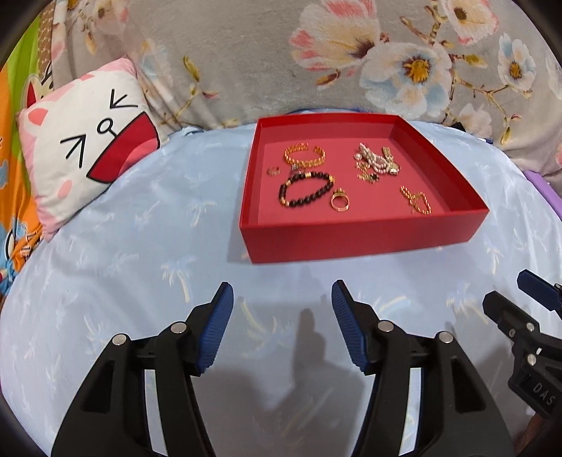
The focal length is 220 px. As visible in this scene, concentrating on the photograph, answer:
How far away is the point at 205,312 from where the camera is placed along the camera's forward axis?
8.6cm

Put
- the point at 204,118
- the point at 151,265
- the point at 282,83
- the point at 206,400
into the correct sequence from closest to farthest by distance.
the point at 206,400 → the point at 151,265 → the point at 282,83 → the point at 204,118

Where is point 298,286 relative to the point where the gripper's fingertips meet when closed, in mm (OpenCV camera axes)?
(14, 11, 35)

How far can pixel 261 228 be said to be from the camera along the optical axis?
0.150 meters

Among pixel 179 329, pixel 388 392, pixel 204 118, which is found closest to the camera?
pixel 388 392

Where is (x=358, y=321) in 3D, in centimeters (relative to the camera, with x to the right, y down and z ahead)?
(3.2, 3.8, 7.8)

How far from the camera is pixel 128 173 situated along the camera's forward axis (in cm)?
33.9

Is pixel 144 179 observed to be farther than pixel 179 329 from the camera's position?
Yes

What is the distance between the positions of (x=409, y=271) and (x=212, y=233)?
0.636 ft

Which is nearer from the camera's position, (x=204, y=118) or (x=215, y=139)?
(x=215, y=139)

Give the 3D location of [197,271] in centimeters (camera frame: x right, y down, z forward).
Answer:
(-7.6, 3.9, 18.2)

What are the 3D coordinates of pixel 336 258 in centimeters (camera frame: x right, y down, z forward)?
(4.8, 2.5, 17.9)

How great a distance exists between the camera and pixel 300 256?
0.176 meters

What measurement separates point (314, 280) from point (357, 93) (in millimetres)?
410

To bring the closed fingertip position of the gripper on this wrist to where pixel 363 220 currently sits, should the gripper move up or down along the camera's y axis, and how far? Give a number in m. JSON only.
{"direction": "up", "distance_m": 0.040}

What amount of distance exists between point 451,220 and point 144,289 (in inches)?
11.31

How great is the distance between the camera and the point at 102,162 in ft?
0.966

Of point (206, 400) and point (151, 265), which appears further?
point (151, 265)

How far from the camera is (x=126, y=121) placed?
316 millimetres

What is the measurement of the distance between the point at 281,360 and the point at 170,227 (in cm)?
18.9

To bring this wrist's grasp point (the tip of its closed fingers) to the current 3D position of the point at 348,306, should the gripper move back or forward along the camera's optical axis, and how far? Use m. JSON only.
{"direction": "back", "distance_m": 0.040}

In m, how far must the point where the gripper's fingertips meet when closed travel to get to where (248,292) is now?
0.045

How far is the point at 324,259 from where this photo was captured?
0.180m

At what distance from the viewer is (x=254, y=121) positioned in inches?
17.90

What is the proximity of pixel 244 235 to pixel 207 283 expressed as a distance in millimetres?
58

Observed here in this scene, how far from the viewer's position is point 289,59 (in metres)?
0.330

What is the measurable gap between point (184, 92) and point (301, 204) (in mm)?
412
